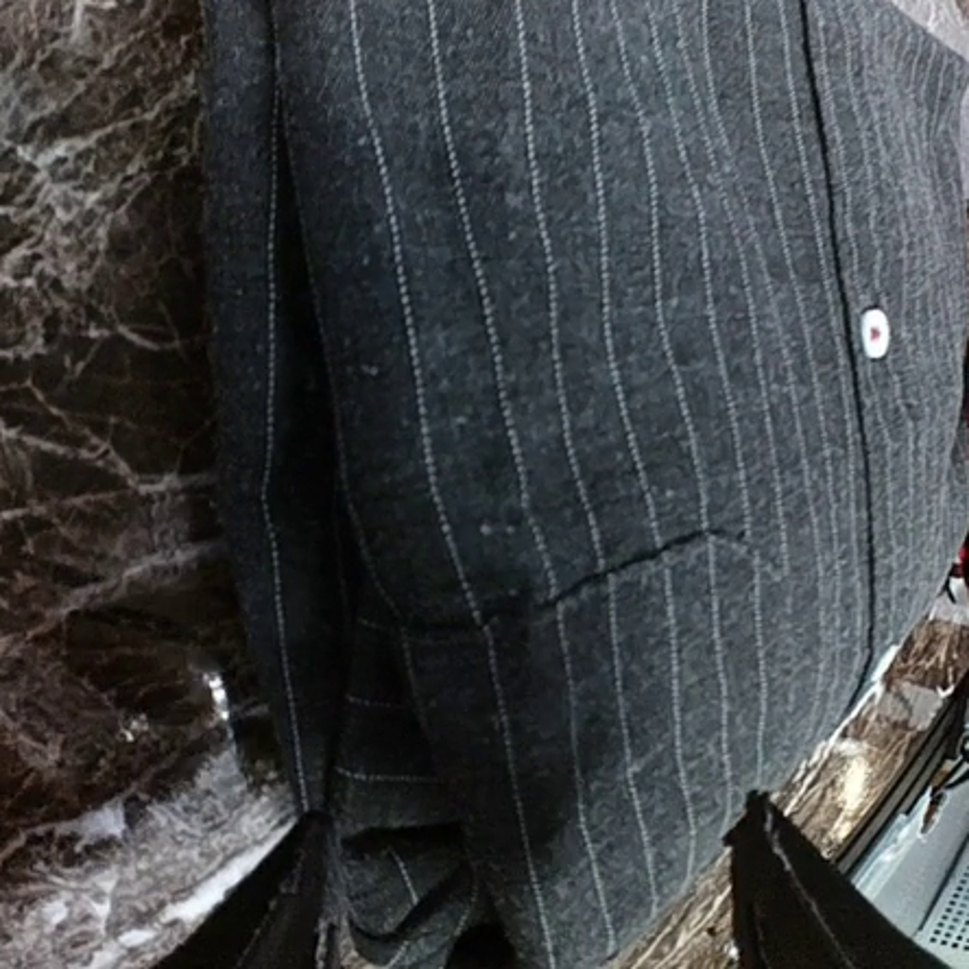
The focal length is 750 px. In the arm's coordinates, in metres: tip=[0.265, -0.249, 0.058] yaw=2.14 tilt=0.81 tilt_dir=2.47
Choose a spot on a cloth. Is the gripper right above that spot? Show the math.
Cloth: at (588, 509)
Going straight down, the gripper lands at: (493, 815)
Offset right in the picture ≈ 0.019 m
Offset up in the picture ≈ 0.043 m
Picture right, in the arm's axes = (cos(yaw), sin(yaw)) = (cos(2.14), sin(2.14)) = (-0.539, 0.842)
Picture up, in the arm's axes = (-sin(yaw), cos(yaw)) = (-0.842, -0.539)
Move = offset right * picture right + offset up * picture up = 0.019 * (-0.539, 0.842) + 0.043 * (-0.842, -0.539) = (-0.046, -0.007) m
Goal = tip + move = (0.265, -0.249) + (-0.046, -0.007) = (0.219, -0.256) m
Distance to move = sqrt((-0.046)^2 + (-0.007)^2) = 0.047 m
Lined up (within 0.02 m)? 0.047 >= 0.02, so no
